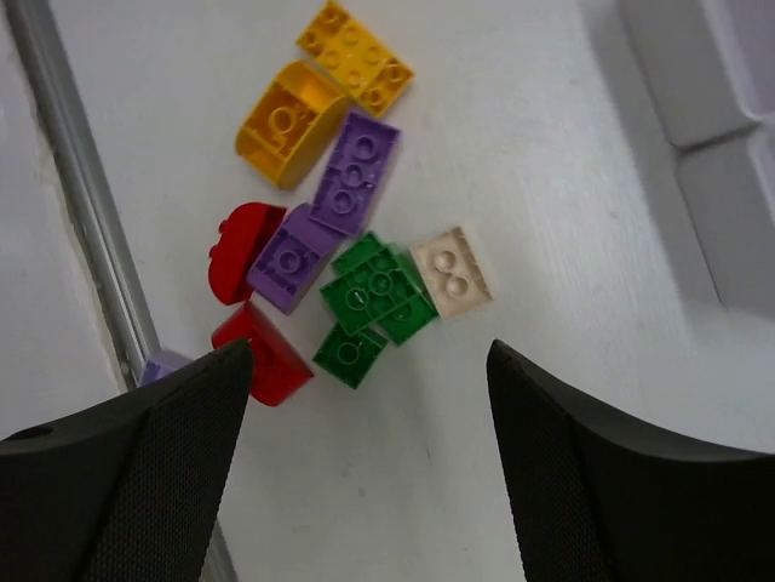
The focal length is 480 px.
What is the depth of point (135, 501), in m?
0.08
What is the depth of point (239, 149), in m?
0.26
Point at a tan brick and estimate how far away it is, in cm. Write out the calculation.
Pixel: (451, 273)
Edge pixels: (434, 237), (467, 310)
Apparent size = sqrt((467 - 434)^2 + (310 - 237)^2) = 80 px
Physical size: about 4.5 cm
Depth = focal length * physical size / apparent size = 480 * 4.5 / 80 = 27.0 cm
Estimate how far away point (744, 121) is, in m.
0.19
